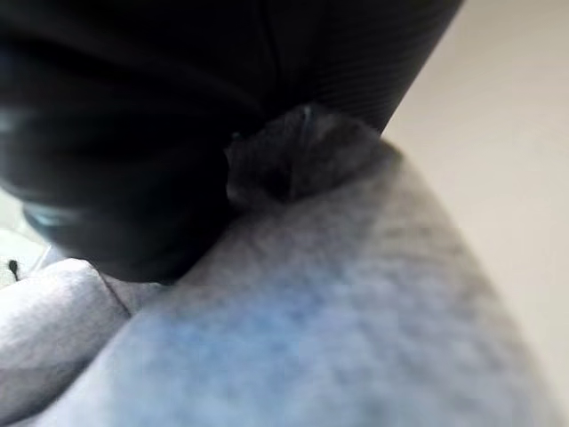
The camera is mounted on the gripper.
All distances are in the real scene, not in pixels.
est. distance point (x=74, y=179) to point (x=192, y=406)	6.0 centimetres
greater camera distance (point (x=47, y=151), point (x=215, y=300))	Point (x=215, y=300)
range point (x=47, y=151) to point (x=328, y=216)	7.2 centimetres
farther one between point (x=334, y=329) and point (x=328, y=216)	Point (x=328, y=216)
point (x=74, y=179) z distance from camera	6.6 centimetres
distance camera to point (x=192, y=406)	6.7 centimetres
